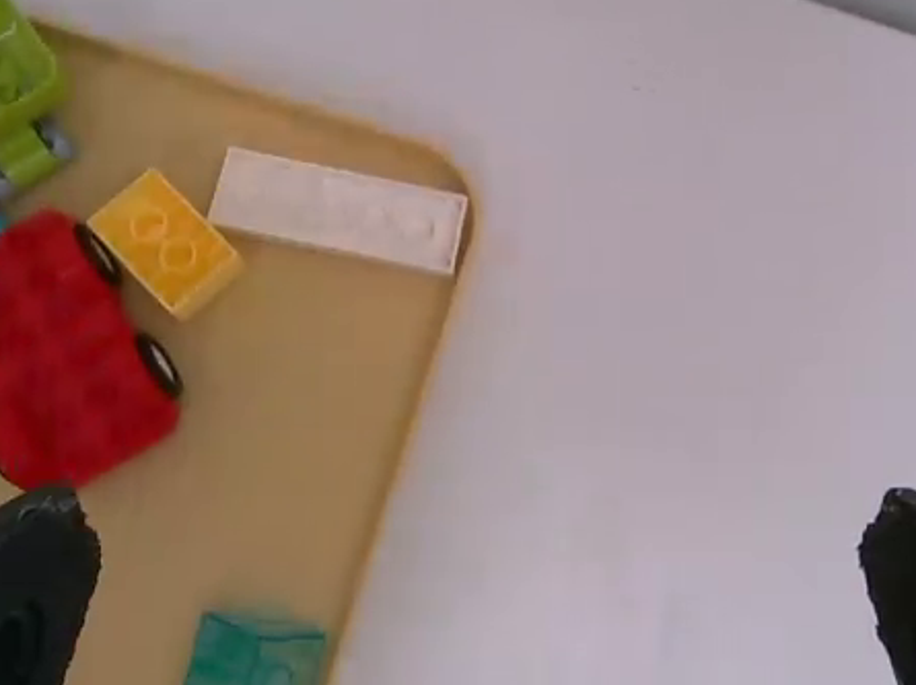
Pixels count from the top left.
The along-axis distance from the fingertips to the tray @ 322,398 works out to 17.8 centimetres.
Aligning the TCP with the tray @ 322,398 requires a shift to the left.
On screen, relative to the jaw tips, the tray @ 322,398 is higher.
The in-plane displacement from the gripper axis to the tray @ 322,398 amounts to 5.8 centimetres left and 11.6 centimetres down.
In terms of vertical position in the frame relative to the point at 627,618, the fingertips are further up.
